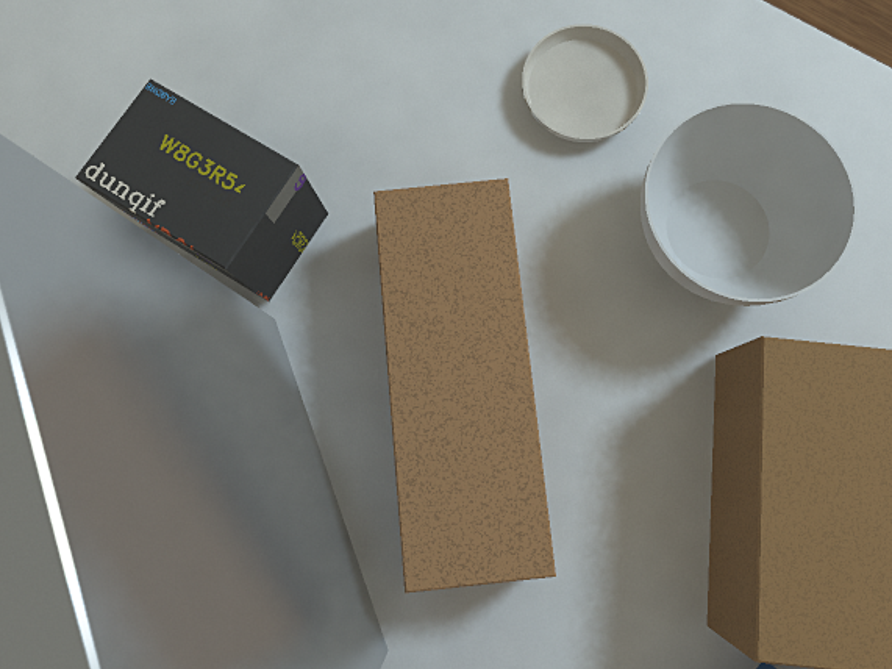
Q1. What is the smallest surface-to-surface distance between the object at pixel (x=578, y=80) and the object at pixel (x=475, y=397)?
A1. roughly 0.042 m

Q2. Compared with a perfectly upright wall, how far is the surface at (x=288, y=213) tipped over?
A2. roughly 0°

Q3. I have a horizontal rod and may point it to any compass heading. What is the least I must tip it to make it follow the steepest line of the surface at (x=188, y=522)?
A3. roughly 90°

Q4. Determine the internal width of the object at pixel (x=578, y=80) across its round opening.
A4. roughly 0.058 m

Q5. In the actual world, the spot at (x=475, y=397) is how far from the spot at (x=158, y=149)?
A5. roughly 0.159 m

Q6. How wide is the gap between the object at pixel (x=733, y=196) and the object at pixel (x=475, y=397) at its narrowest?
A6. roughly 0.054 m

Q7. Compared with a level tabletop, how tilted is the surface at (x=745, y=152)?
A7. roughly 57°

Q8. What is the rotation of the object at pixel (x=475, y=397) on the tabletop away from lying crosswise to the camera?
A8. roughly 85°

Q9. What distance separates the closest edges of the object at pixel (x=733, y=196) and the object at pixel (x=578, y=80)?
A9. roughly 0.028 m

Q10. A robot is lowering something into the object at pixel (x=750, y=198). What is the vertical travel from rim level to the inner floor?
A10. roughly 0.041 m

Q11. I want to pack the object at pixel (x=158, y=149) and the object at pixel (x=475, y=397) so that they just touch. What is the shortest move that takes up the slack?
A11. roughly 0.026 m

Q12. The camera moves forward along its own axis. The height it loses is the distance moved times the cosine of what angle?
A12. roughly 9°

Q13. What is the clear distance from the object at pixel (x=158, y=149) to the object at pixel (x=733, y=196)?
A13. roughly 0.139 m

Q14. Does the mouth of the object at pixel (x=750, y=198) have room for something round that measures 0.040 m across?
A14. yep

